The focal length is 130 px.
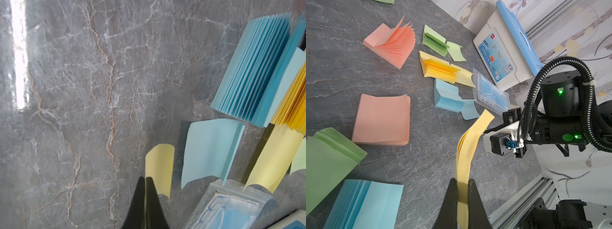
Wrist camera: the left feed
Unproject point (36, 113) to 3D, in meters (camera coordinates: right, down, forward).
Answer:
(-0.085, -0.001, 0.089)

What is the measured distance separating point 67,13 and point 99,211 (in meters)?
0.173

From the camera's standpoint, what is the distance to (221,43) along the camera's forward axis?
0.405 feet

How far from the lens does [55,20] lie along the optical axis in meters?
0.076

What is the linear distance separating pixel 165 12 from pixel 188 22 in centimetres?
2.2

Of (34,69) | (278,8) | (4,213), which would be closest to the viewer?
(34,69)

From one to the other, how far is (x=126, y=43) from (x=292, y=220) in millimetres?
472

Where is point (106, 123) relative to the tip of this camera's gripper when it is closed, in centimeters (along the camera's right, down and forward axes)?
(-3.5, -4.1, 1.4)

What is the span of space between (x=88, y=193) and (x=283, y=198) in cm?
39.5

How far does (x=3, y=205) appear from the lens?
102mm

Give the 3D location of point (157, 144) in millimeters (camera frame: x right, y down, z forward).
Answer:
(4, 29, 135)

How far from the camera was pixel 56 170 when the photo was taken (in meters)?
0.108

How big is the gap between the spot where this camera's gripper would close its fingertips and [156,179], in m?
0.052

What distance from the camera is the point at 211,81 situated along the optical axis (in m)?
0.132

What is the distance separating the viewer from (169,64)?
0.371 ft

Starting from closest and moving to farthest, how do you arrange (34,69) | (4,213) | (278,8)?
(34,69), (4,213), (278,8)

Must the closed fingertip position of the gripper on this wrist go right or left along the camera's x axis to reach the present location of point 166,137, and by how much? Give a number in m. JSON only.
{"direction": "right", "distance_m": 0.020}

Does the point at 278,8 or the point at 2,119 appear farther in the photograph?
the point at 278,8

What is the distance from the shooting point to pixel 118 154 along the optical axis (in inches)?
4.90

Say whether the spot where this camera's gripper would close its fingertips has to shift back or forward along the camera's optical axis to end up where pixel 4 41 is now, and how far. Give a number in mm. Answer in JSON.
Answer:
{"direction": "back", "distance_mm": 26}

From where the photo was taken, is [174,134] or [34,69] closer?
[34,69]

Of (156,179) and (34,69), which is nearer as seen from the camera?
(34,69)

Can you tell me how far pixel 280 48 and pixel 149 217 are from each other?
0.143m

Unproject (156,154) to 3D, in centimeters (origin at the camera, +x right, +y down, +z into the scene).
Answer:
(0.3, 3.9, 13.8)

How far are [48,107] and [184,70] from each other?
0.115m

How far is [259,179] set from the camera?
0.229 meters

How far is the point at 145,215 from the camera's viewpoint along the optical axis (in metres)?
0.065
